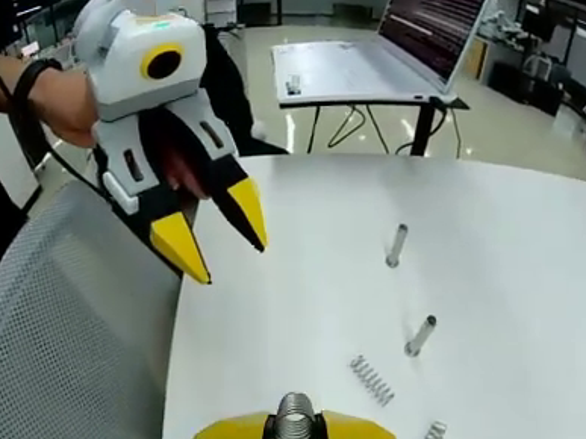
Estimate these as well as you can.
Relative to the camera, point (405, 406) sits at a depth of 9.4 in.
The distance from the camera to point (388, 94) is 16.3 in.
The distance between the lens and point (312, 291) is 13.3 in.
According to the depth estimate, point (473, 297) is 13.0 in from the camera.
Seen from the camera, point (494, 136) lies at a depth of 98.6 in.
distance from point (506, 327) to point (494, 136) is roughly 113.9 in
